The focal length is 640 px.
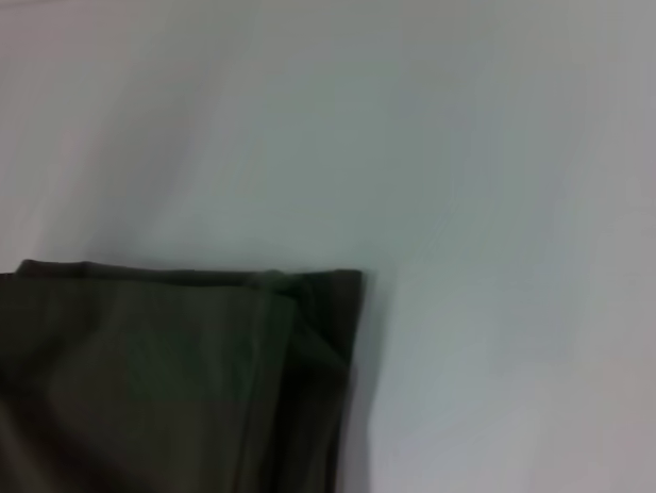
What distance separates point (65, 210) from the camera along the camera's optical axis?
0.516 meters

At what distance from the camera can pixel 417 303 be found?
324mm

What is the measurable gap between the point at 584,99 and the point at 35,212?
430 mm

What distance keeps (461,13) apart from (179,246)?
0.228 meters

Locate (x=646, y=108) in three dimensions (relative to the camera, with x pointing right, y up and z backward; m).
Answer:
(0.146, 0.063, -0.296)

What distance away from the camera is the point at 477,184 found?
32.9 cm

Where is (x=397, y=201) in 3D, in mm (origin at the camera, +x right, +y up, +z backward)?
(38, 24, -351)

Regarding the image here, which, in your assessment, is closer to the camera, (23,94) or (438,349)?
(438,349)

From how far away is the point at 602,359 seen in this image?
26.9cm

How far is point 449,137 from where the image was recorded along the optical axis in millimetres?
349

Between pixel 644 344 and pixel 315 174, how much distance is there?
0.668 ft

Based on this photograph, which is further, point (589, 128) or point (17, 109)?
point (17, 109)

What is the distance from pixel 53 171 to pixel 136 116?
0.312ft

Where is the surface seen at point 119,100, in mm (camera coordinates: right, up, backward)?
(-167, 117, -525)

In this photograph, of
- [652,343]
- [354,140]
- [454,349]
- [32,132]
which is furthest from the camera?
[32,132]

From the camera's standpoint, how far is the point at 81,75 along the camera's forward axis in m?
0.568

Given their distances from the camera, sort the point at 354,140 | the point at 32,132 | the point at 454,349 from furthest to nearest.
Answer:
the point at 32,132
the point at 354,140
the point at 454,349

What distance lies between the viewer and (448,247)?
325 millimetres

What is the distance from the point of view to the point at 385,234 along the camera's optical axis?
0.347 meters

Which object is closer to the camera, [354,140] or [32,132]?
[354,140]

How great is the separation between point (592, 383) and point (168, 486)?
20.7 cm

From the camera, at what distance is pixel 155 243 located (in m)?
0.443

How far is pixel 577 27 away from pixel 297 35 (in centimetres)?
18.6
